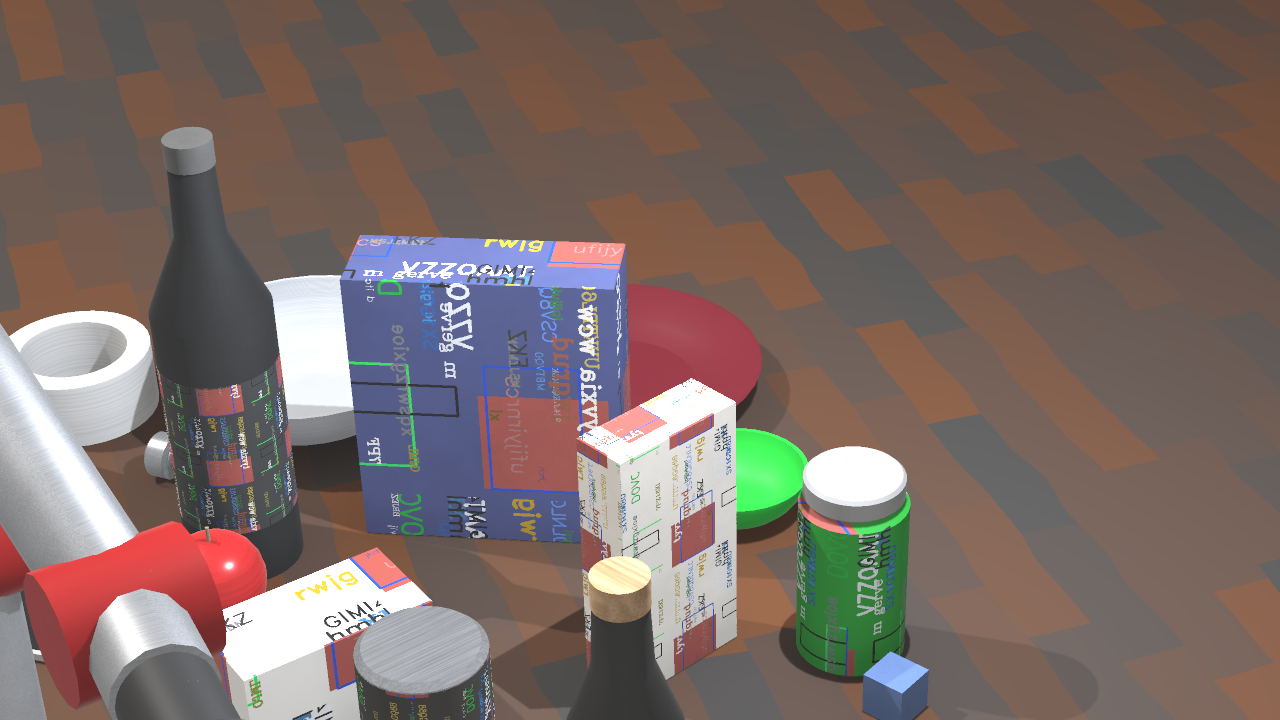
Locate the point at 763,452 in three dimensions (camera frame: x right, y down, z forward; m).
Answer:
(0.084, 0.063, 1.559)

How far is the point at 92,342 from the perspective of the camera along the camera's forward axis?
1.68 metres

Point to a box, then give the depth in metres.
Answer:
[667,514], 1.325 metres

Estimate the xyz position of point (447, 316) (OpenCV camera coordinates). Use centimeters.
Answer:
(-12.0, -2.7, 142.7)

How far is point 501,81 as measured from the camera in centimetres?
212.5

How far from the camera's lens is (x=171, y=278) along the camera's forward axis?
4.536 ft

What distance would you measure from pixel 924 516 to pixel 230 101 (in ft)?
2.88

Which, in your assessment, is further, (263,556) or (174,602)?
(263,556)

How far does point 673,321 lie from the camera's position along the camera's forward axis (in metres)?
1.72

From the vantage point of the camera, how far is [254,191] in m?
1.95

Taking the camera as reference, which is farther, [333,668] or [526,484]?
[526,484]

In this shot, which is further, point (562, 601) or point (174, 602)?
point (562, 601)

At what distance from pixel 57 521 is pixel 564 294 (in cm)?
43.4

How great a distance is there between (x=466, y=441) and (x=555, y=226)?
0.44 m

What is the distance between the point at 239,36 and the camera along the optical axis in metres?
2.23

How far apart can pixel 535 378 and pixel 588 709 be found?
36.1 centimetres

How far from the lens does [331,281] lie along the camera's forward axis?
1711 mm

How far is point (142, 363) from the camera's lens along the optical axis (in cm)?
163.0
